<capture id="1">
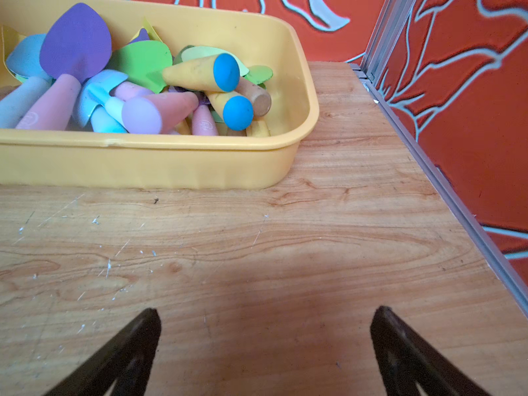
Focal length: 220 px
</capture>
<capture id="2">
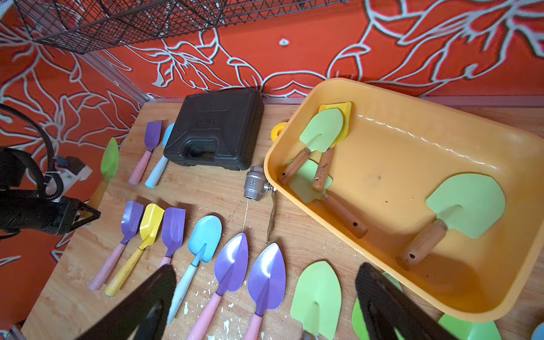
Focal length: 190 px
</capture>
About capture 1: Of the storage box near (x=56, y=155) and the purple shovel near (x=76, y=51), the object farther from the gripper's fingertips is the purple shovel.
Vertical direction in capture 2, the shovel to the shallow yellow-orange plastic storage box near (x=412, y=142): up.
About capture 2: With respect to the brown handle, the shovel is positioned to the left in the frame.
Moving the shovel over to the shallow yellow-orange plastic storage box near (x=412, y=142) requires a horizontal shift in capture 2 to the right.
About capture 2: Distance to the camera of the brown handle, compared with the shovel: closer.
